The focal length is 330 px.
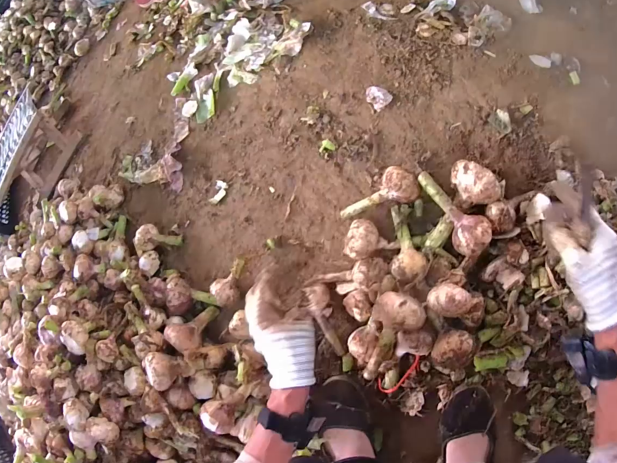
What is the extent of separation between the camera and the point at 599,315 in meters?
0.224

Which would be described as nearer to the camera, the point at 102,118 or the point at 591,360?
the point at 591,360

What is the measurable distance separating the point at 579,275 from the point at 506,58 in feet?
1.227

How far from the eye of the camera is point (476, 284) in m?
0.415

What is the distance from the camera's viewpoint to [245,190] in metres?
0.548

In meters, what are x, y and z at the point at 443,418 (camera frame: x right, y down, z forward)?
(0.192, 0.271, 0.395)

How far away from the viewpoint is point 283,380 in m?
0.328

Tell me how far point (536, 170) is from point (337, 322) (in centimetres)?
38.4

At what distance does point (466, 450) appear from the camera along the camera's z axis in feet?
1.191

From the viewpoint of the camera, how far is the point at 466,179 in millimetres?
384

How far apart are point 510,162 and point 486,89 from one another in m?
0.120

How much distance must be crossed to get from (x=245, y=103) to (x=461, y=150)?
372mm

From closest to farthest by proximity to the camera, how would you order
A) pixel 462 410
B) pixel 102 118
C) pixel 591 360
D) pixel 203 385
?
pixel 591 360 → pixel 462 410 → pixel 203 385 → pixel 102 118

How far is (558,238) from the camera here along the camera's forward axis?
0.262 meters

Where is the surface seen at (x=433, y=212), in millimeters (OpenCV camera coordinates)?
(179, -29, 453)

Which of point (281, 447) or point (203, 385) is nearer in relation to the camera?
point (281, 447)

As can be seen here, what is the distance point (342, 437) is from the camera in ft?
1.373

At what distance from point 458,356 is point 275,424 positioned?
0.797 ft

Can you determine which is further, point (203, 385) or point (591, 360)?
point (203, 385)

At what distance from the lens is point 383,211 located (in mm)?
470

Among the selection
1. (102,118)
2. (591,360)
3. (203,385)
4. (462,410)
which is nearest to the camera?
(591,360)

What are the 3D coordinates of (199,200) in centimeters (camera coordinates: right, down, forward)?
(-19.8, -5.7, 57.6)

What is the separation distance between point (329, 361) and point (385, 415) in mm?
124
